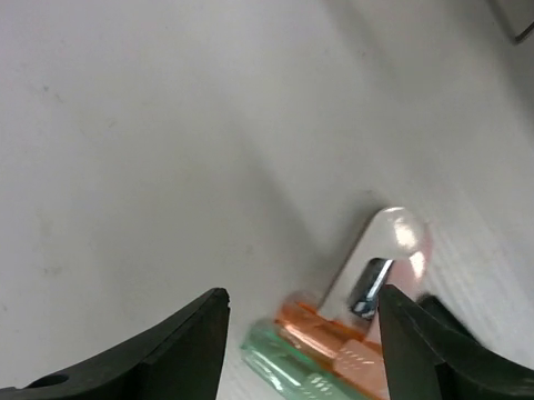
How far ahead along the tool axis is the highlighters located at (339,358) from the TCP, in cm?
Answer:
1.3 centimetres
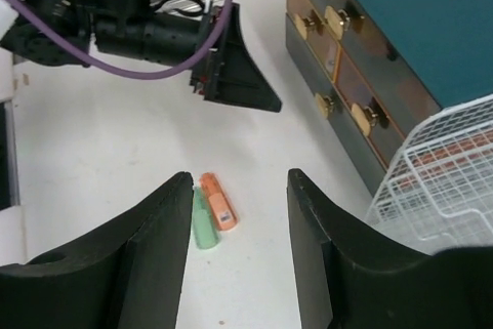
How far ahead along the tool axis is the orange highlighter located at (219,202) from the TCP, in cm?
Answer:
18.1 centimetres
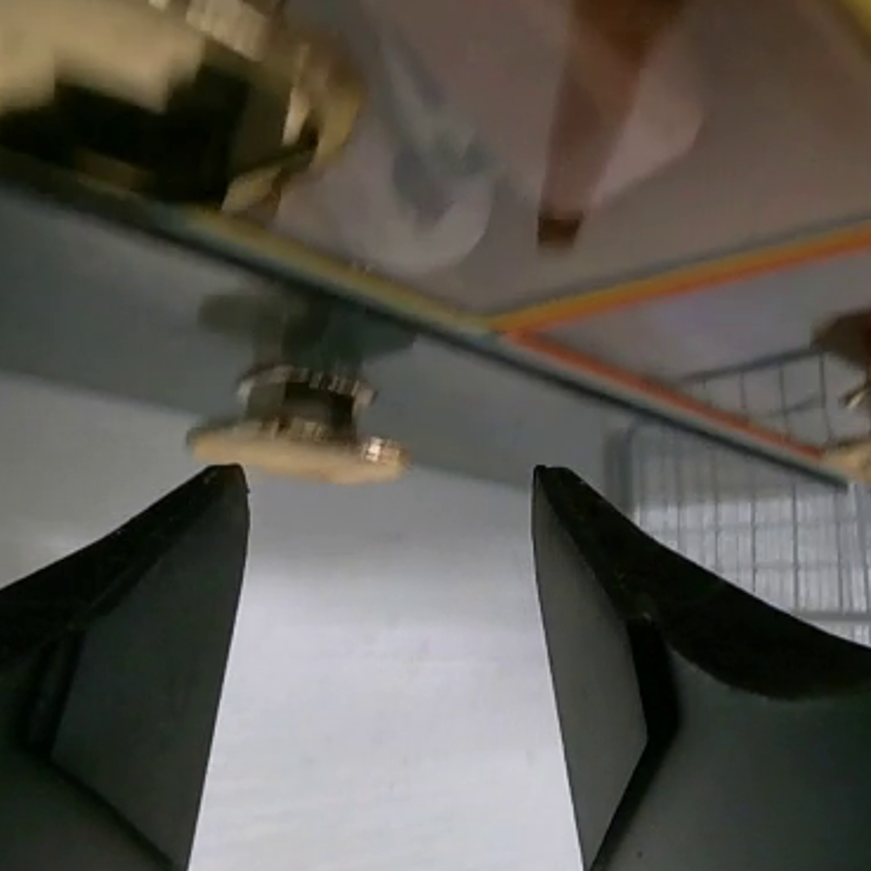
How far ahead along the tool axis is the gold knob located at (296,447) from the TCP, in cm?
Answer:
0.9 centimetres
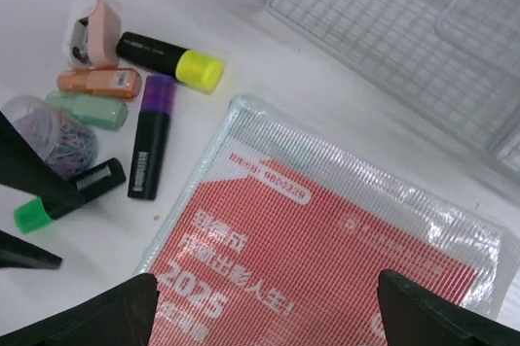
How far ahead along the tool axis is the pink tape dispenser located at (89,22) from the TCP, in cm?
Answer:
27.4 centimetres
